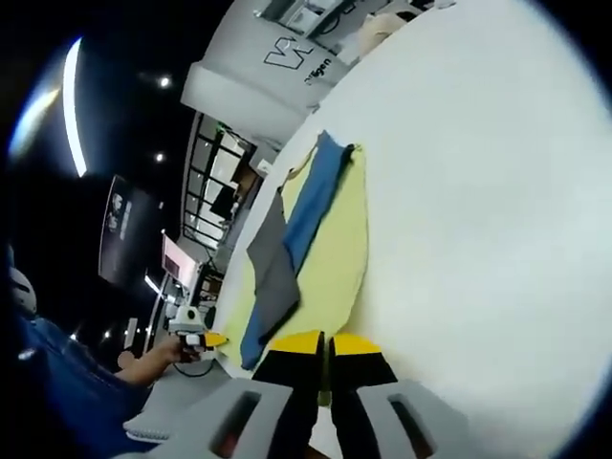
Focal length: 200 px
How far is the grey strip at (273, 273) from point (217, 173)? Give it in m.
The 3D distance between the grey strip at (273, 273) and point (217, 173) comes to 4.846 metres.
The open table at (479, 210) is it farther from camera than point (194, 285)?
no
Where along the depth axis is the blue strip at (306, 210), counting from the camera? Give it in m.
In this image, the depth of the blue strip at (306, 210) is roughly 0.274 metres.
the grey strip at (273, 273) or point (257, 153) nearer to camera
Checking the grey strip at (273, 273) against point (257, 153), the one with less depth is the grey strip at (273, 273).
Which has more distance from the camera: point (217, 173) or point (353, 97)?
When point (353, 97) and point (217, 173) are compared by camera distance, the farther is point (217, 173).
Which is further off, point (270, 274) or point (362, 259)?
Of point (270, 274) and point (362, 259), the more distant from the viewpoint is point (270, 274).
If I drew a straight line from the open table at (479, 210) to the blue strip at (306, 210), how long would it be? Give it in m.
A string stretched from the open table at (479, 210) to the blue strip at (306, 210) would measure 0.219 metres.
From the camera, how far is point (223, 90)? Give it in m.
The camera depth at point (223, 90) is 2.006 metres.
